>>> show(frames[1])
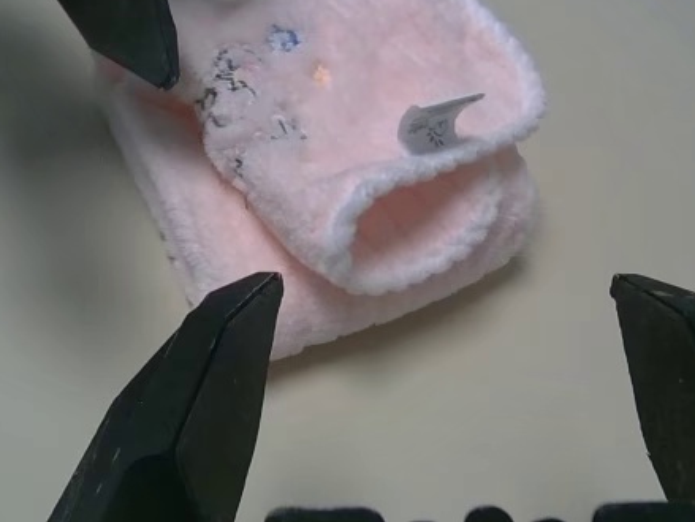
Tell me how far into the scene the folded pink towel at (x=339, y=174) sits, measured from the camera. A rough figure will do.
190 mm
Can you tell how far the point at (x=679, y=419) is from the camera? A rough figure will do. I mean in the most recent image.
92 mm
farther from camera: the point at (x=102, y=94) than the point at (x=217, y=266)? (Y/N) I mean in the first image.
Y
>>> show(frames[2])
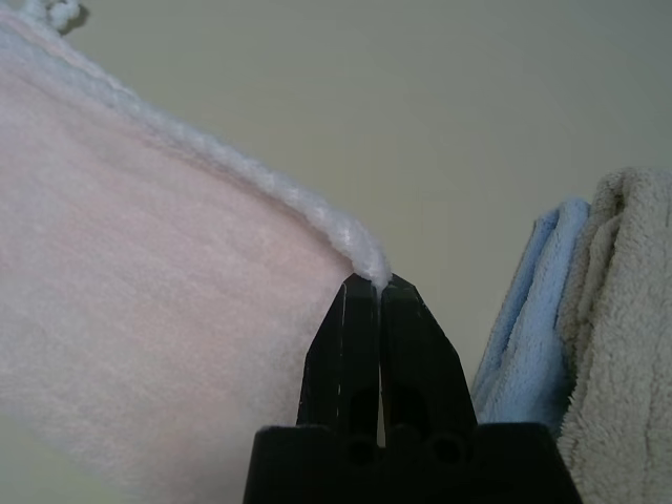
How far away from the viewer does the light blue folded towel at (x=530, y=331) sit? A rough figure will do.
158 mm
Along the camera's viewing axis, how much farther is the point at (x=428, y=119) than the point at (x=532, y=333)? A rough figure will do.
101 mm
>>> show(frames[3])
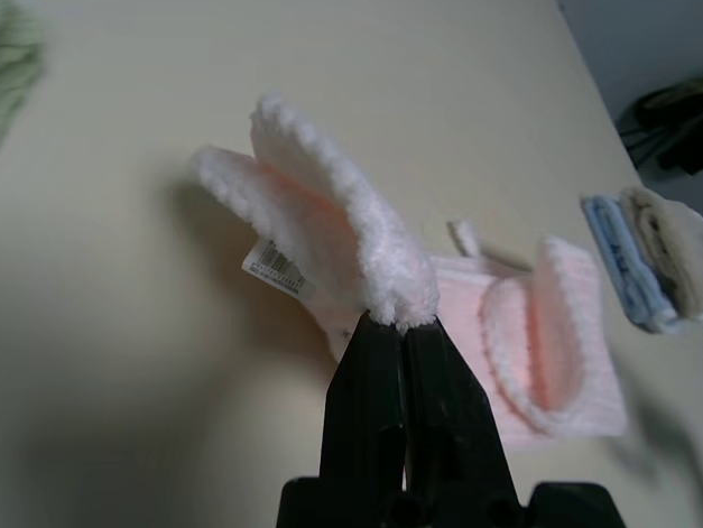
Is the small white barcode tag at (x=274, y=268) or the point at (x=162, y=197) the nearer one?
the small white barcode tag at (x=274, y=268)
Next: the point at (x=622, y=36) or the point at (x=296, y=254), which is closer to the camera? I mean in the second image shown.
the point at (x=296, y=254)
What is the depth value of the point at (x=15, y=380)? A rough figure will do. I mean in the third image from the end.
178 mm
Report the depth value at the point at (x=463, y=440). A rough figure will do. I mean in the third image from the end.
200 mm
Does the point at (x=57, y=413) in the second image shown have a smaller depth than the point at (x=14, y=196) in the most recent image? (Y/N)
Y
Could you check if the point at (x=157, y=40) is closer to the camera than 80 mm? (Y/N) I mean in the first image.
N
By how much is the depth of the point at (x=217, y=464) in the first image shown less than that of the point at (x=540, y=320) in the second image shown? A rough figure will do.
70 mm
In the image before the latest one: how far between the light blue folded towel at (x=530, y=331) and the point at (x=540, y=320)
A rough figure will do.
6 mm
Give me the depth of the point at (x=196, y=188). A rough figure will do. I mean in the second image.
161 mm
